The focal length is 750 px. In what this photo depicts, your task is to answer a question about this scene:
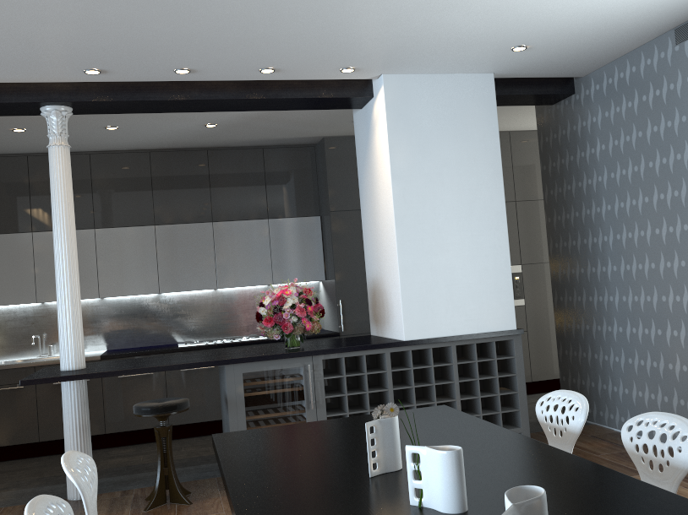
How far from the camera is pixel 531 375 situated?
8.37 meters

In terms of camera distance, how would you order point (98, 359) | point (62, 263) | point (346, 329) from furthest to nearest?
1. point (346, 329)
2. point (98, 359)
3. point (62, 263)

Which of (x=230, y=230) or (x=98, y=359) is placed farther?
(x=230, y=230)

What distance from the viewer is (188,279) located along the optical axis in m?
7.99

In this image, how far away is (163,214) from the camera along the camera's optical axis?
7965 mm

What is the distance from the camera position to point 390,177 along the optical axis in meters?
5.75

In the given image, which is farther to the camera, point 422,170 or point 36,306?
point 36,306

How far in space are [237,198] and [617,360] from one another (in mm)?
4224

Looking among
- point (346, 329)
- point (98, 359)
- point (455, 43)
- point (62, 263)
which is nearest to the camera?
point (455, 43)

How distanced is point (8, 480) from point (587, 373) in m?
5.02

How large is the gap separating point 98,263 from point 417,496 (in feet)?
20.3

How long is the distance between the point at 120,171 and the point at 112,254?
0.87 m

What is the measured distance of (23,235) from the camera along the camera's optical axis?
7646 mm

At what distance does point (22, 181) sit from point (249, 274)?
248 centimetres

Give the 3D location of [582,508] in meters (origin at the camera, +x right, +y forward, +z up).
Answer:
(0.66, 2.05, -0.69)

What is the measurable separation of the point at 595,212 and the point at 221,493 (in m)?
3.75

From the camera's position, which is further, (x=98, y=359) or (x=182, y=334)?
(x=182, y=334)

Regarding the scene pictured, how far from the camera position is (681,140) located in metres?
5.16

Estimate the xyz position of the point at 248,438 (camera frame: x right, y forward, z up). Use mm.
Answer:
(-434, 3445, -829)

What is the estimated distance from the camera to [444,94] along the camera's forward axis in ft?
19.3

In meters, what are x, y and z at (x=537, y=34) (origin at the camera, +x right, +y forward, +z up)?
(1.32, 5.07, 1.52)

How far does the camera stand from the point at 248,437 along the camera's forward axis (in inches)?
136

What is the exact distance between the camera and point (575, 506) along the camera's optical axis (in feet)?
6.78
